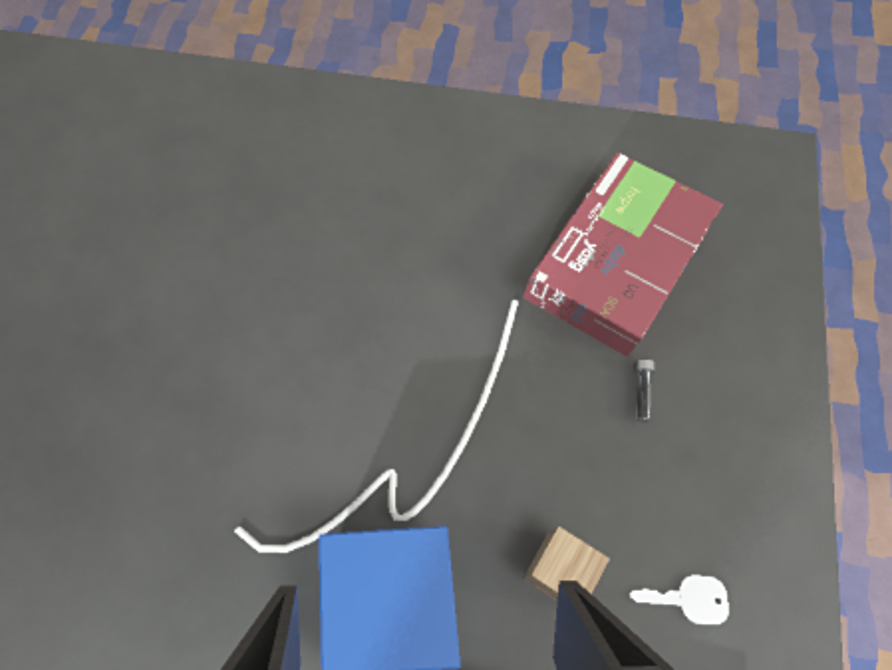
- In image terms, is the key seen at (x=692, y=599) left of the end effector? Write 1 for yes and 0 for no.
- 0
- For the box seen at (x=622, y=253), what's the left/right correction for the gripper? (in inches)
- Roughly 6 inches right.
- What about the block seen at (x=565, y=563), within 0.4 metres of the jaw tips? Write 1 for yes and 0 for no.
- 1
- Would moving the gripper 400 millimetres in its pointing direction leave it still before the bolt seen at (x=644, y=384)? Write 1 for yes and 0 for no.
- 0
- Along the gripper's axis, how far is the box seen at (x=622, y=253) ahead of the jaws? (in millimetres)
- Approx. 314 millimetres.
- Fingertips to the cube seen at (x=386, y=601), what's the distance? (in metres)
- Distance is 0.21 metres.
